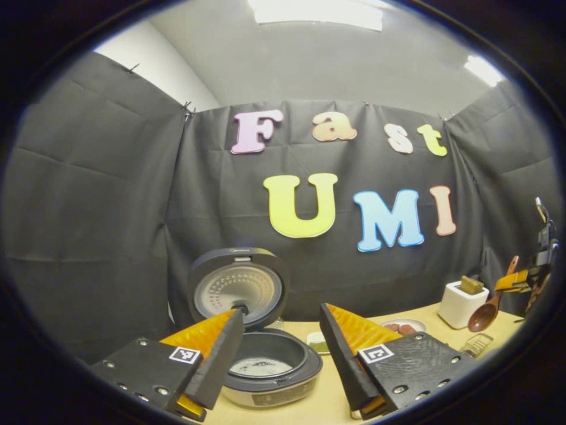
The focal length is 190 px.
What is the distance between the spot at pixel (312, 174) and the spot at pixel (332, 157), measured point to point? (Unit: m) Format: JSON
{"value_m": 0.163}

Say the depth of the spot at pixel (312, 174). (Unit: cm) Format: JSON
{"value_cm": 91.7}

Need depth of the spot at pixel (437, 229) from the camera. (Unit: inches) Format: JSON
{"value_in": 31.0}

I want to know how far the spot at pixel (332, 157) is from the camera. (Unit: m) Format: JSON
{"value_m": 0.935}

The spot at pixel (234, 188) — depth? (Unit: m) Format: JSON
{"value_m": 0.924}

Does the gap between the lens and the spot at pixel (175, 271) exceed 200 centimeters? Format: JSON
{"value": false}

